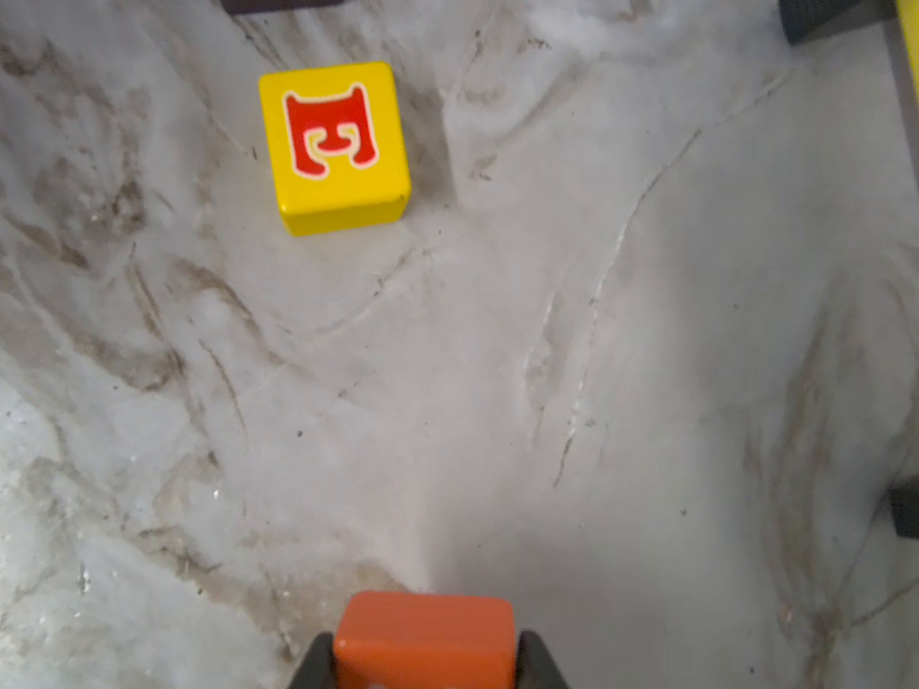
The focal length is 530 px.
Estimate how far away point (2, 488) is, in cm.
11.9
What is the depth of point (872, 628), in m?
0.155
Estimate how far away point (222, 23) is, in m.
0.130
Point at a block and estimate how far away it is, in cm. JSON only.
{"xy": [330, 108], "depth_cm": 11.4}
